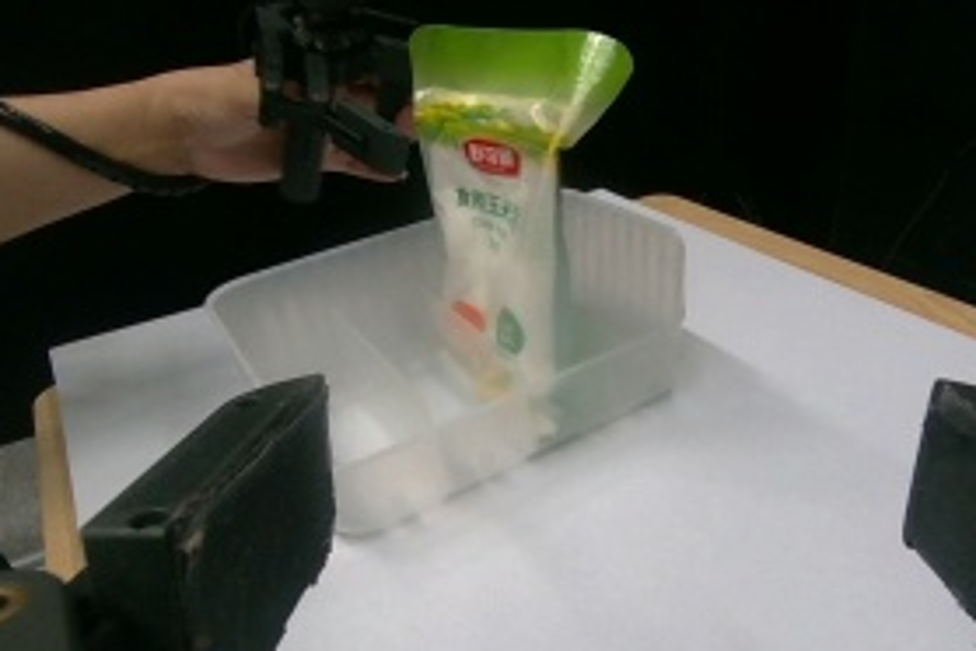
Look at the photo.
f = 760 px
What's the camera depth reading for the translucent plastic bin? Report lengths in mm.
approximately 438 millimeters

